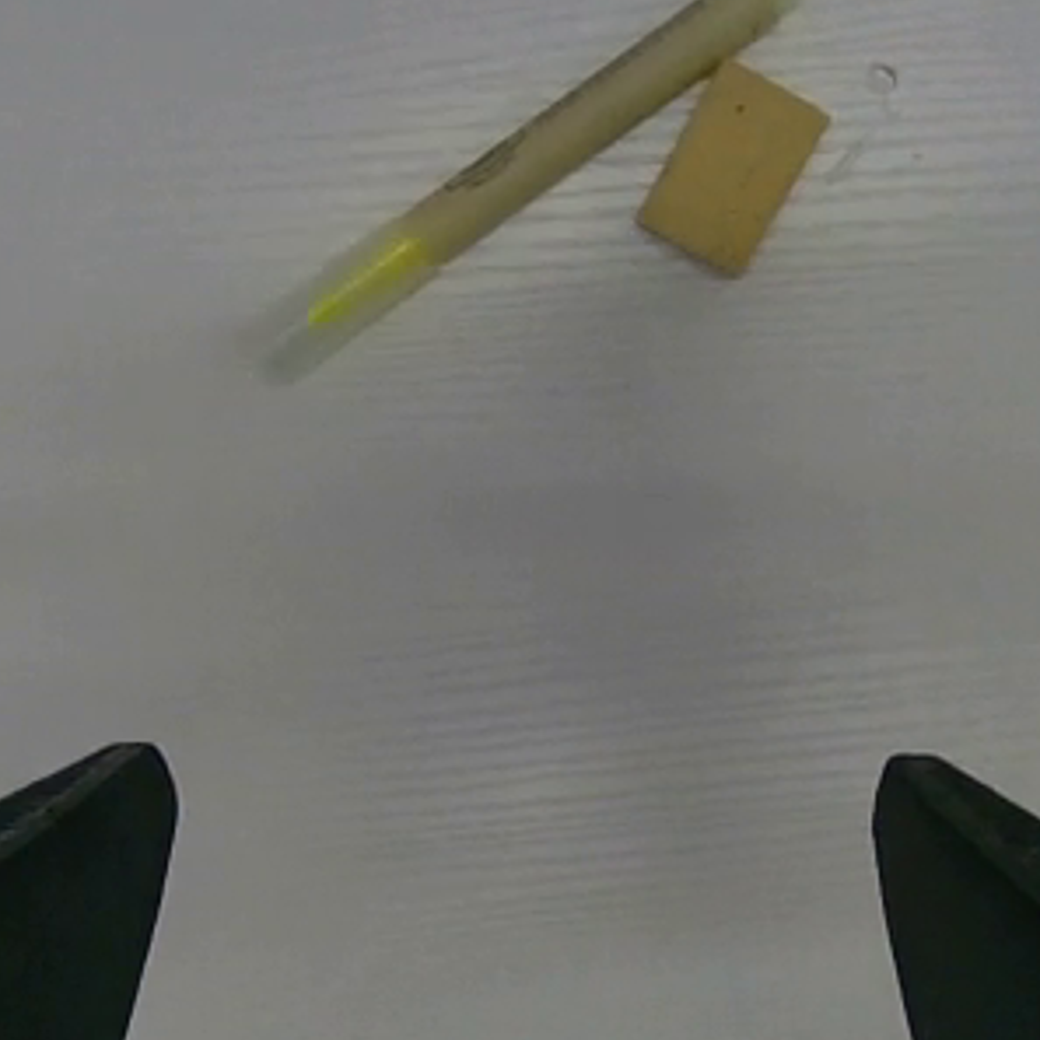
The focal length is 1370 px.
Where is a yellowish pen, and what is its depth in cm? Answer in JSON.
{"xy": [390, 267], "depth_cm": 25.5}
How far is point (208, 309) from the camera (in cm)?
26.2
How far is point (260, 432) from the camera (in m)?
0.267
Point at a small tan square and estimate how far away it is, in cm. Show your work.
Position in the image: (733, 173)
Edges: (686, 249), (780, 85)
Size in the image = √((780 − 686)² + (249 − 85)²) = 189 px
Physical size ≈ 3.2 cm
Distance = focal length × physical size / size in the image = 1370 × 3.2 / 189 = 23.2 cm
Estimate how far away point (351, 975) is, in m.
0.292
